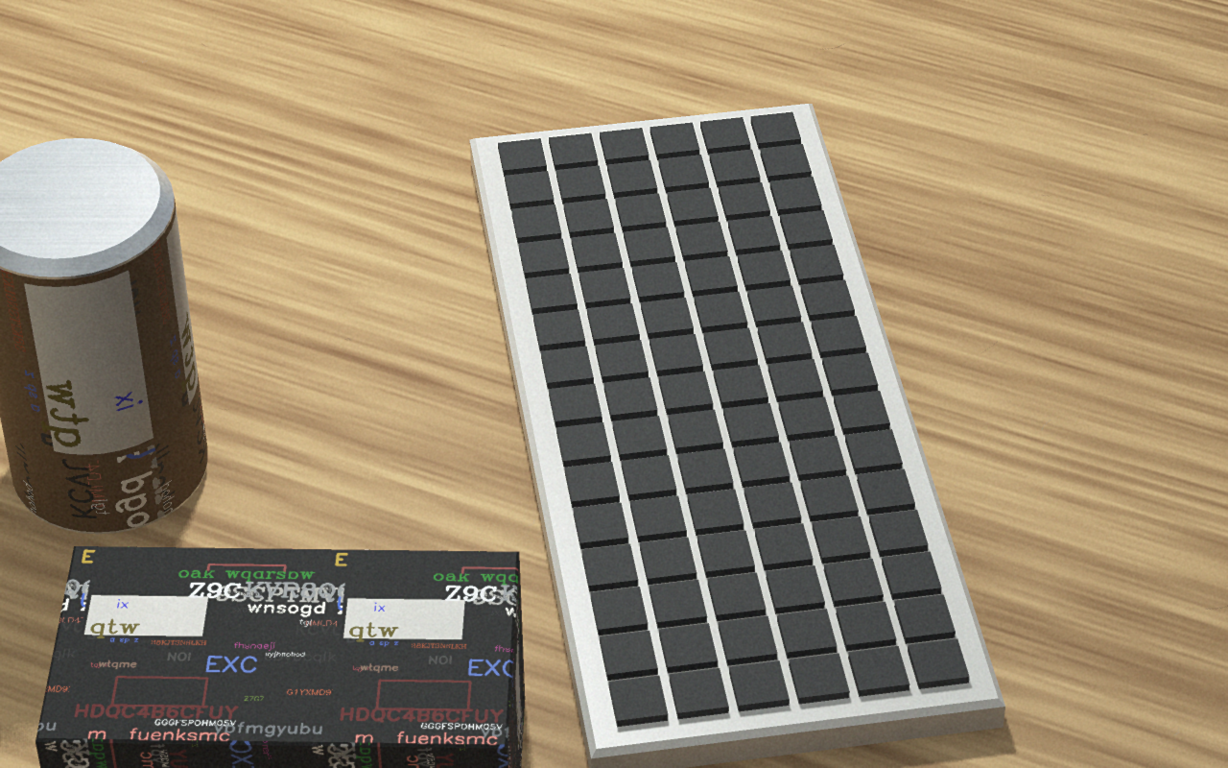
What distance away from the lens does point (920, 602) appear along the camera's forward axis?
1.026 m

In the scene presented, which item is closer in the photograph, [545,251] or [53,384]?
[53,384]

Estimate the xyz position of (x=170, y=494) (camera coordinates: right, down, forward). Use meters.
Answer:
(-0.147, 0.037, 1.069)

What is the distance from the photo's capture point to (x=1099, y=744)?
1.005 meters

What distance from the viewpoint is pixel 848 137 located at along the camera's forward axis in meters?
1.220

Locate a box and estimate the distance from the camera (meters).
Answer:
[286,660], 0.941 meters

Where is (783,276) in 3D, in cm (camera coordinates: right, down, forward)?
(6.0, -3.8, 113.8)

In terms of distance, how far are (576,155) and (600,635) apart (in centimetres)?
23.4

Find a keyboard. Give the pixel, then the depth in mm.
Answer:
(722, 446), 1080 mm

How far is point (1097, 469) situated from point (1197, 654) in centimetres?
8.6

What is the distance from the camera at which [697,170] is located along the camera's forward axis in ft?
3.873

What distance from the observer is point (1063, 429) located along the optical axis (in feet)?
3.629

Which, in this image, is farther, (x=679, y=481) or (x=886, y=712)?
(x=679, y=481)

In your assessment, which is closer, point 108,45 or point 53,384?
point 53,384

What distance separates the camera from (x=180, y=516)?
107.9 centimetres

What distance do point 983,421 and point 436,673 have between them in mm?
258

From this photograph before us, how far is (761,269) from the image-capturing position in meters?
1.141

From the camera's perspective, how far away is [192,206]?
1194 mm

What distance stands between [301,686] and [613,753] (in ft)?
0.355
